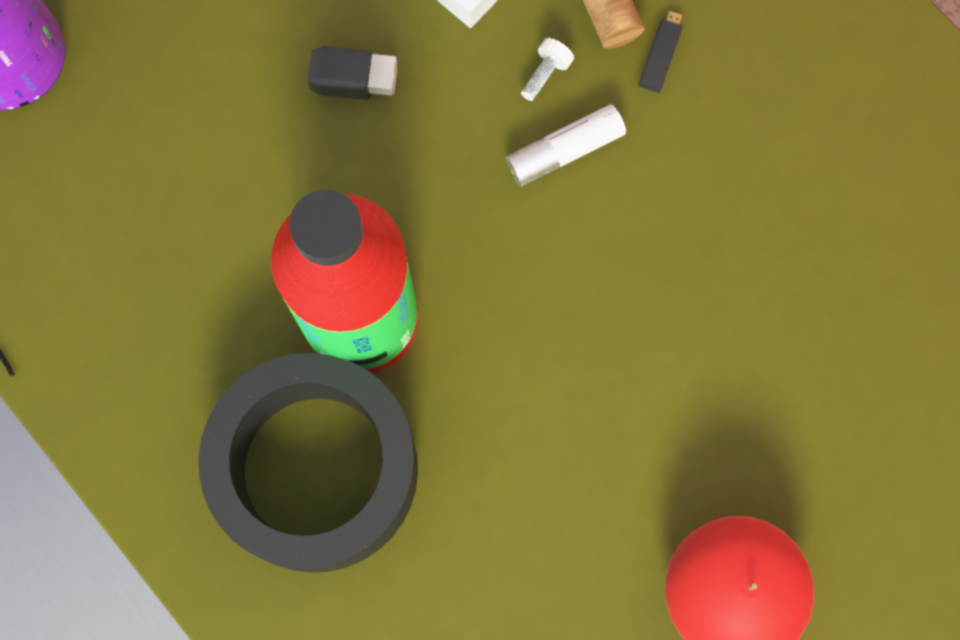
What's the distance from my viewpoint to the bottle at (346, 279)? Report lengths in centimetres. Leave out the unit. Answer: 64
What's the range from the camera to the battery at (565, 145)? Report lengths in centimetres. Leave out the unit. Answer: 80
the depth at the spot at pixel (203, 475)? Report lengths in centimetres. Leave out the unit. Answer: 73
Camera distance of the spot at pixel (342, 71)? Report lengths in centimetres. Leave out the unit. Answer: 80
I want to know how far the plug at (351, 73) is from the camera. Report lengths in centimetres. Leave out the unit. Answer: 80
Give me the direct distance from the bottle at (346, 279) to the battery at (565, 145). Report lengths in centimetres. Leave out the unit. Answer: 20
